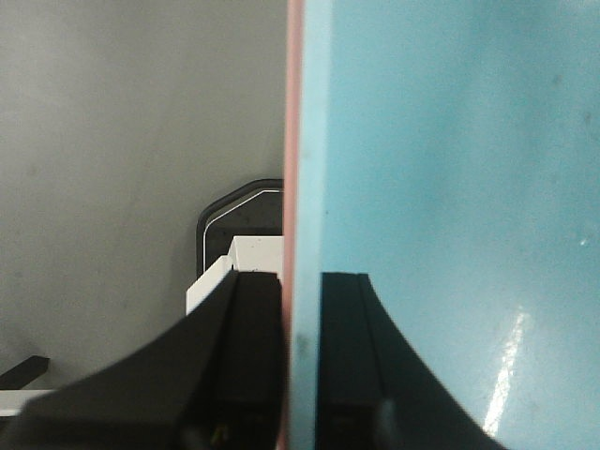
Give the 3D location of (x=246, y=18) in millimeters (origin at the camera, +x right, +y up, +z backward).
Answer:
(-93, 401, -1003)

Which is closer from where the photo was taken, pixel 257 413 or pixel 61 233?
pixel 257 413

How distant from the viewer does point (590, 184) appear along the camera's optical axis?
189 mm

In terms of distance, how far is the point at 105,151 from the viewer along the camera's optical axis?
96.8cm

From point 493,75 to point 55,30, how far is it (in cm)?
95.8

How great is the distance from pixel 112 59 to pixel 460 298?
91.5 cm

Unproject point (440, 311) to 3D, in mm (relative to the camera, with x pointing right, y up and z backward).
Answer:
(62, -45, -191)

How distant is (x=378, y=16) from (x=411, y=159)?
0.054m

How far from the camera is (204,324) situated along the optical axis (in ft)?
0.298

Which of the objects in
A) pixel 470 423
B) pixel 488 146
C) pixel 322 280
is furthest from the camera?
pixel 488 146

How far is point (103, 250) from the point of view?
1045mm

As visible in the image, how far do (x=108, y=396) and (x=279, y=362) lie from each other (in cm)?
3.4

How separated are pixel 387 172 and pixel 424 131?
20mm

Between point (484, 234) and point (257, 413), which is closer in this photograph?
point (257, 413)

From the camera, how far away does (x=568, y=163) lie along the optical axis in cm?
18.5

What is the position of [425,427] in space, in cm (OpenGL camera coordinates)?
(1.9, -3.1, -6.5)

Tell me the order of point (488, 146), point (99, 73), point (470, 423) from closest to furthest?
point (470, 423) < point (488, 146) < point (99, 73)

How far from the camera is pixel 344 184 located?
0.586ft

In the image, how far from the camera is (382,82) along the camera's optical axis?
16.9cm

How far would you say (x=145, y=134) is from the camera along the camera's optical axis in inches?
38.72

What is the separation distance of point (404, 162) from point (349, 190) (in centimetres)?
2.3

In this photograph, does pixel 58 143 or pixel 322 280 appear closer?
pixel 322 280

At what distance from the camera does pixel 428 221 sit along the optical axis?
0.181 metres
